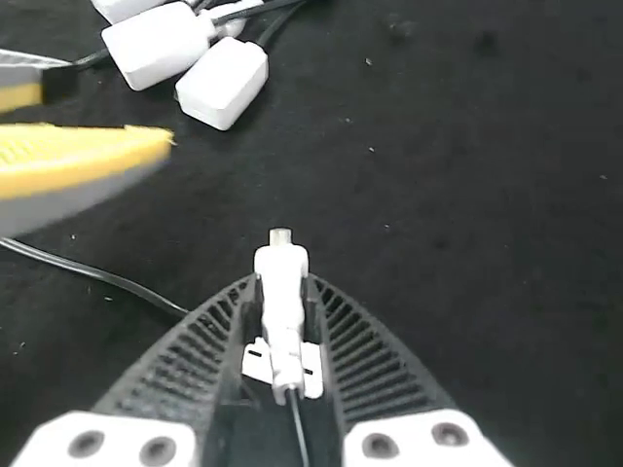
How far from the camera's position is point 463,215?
21.9 centimetres

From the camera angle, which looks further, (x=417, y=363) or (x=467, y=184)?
(x=467, y=184)

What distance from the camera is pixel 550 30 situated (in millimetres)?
269

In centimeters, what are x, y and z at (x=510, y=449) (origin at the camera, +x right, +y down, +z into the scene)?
(8.2, 8.9, 17.7)

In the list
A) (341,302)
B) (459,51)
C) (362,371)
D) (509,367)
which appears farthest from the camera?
(459,51)

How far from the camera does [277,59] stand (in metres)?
0.26

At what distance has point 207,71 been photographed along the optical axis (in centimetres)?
22.6

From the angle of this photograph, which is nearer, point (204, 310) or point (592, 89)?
point (204, 310)

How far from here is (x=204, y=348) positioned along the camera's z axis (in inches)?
3.78

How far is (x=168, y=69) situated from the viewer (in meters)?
0.24

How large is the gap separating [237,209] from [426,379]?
0.488 ft

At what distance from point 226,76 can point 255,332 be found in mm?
151

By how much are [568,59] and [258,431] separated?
26.3 centimetres

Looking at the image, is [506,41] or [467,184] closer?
[467,184]

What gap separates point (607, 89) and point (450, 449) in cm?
25.8

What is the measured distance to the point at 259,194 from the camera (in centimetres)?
22.4

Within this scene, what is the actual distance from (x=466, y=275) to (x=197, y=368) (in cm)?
15.1

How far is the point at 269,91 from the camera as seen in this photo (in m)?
0.25

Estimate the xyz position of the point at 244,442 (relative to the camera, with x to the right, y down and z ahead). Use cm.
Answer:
(-2.5, 8.7, 17.9)

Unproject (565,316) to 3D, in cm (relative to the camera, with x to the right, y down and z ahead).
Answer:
(11.6, 4.0, 19.9)

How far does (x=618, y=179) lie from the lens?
0.746ft

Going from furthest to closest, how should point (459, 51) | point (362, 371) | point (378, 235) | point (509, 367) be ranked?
point (459, 51) > point (378, 235) > point (509, 367) > point (362, 371)

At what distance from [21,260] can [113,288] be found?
47 mm
